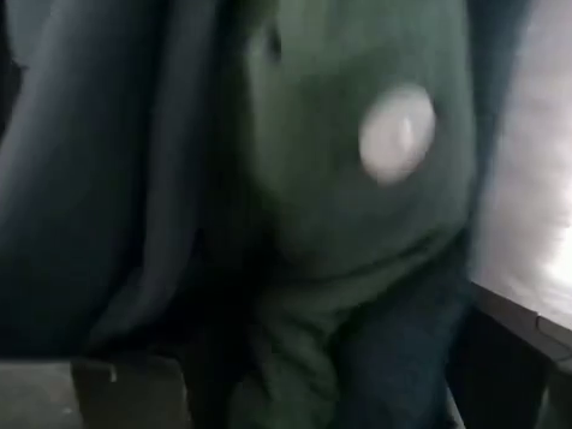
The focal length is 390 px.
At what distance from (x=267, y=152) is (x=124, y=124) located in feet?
0.08

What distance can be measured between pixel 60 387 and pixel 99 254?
0.04 metres

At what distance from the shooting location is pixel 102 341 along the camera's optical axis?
0.237 ft

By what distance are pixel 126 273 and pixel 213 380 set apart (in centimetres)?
2.6

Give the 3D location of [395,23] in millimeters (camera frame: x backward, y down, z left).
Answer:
(-64, -32, -18)

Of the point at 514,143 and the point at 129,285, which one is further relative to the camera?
the point at 514,143

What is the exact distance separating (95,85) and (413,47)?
0.05 m

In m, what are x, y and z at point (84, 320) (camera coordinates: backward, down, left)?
(-0.072, 0.019, 0.037)

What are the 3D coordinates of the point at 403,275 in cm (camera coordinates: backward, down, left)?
(-7.6, 1.2, -2.3)

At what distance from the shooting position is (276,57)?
0.07 metres

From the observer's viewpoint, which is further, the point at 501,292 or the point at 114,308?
the point at 501,292

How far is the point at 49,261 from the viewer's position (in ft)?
0.22

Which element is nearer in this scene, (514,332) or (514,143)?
(514,332)

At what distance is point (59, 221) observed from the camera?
0.07 m

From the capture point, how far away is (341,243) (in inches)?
2.95

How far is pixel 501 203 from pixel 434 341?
0.170 ft

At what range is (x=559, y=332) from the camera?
0.07 m

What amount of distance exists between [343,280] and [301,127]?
3.1 cm

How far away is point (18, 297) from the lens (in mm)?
65

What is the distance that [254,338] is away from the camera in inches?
3.43

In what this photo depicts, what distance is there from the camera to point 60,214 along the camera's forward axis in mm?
66
